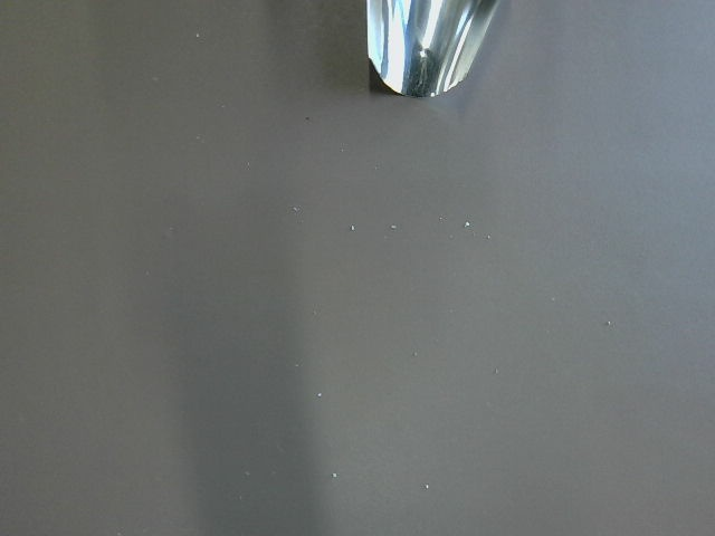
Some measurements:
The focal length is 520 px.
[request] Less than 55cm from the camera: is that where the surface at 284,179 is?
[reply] yes
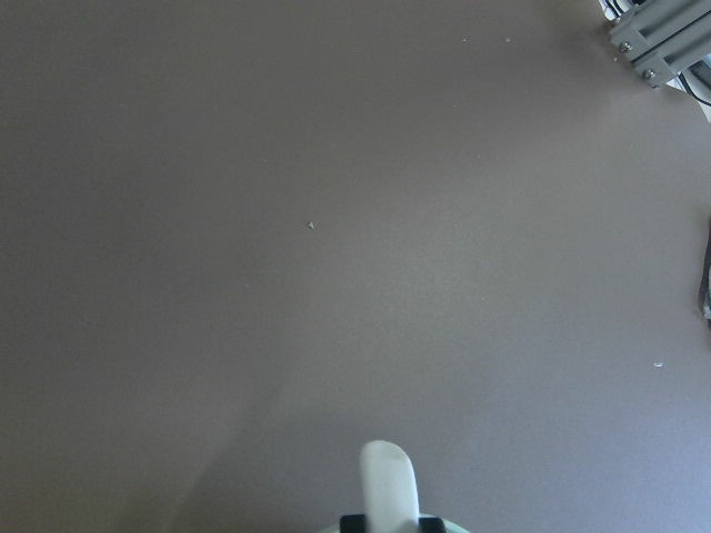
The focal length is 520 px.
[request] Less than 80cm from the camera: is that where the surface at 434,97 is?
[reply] yes
